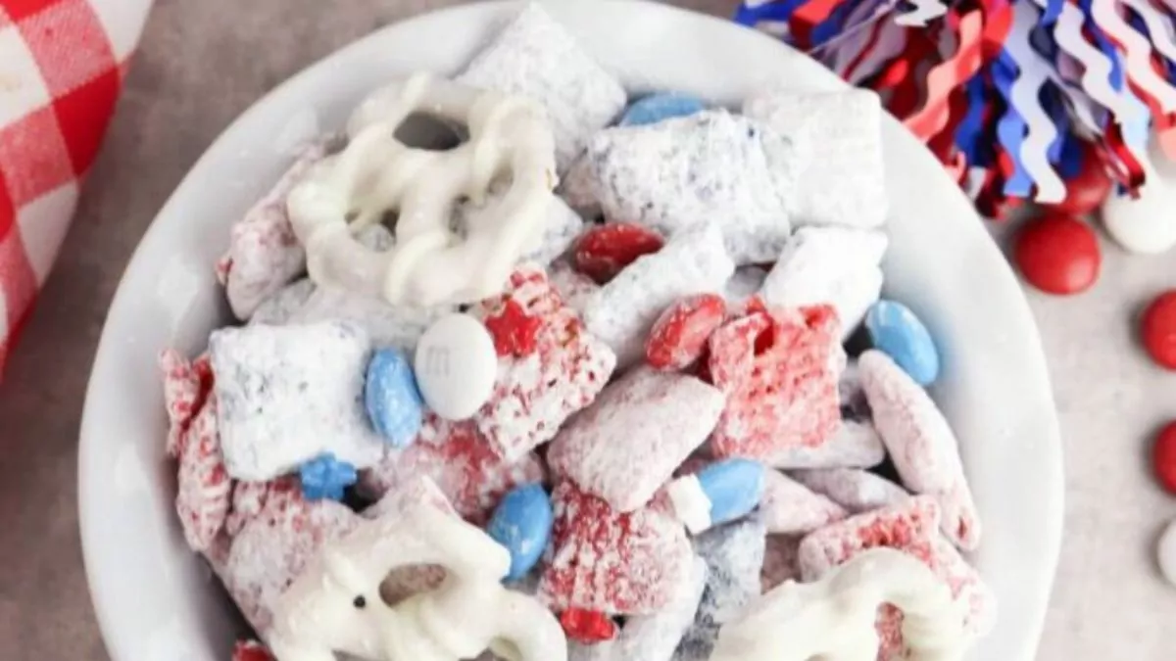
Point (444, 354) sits 30.3 centimeters from the camera.
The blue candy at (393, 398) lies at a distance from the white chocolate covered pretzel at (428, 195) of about 2.8 centimeters.
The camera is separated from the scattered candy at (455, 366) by 30.1 centimeters.
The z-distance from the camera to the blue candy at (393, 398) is 30.3 centimeters.
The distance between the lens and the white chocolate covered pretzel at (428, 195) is 30.7 centimeters.
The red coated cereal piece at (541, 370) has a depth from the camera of 30.5 centimeters.
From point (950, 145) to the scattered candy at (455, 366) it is 10.9 centimeters.
